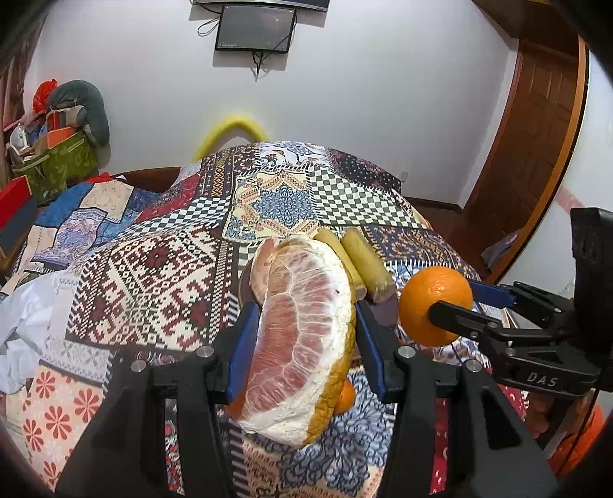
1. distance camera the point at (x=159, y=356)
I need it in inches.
Roughly 7 inches
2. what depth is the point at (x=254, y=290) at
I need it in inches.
Roughly 10 inches
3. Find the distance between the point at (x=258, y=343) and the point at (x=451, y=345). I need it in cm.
Roughly 26 centimeters
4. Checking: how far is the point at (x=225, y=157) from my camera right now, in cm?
Roughly 60 centimeters
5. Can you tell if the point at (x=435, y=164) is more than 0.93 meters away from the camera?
Yep
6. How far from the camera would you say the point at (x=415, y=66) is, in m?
Roughly 1.10 meters
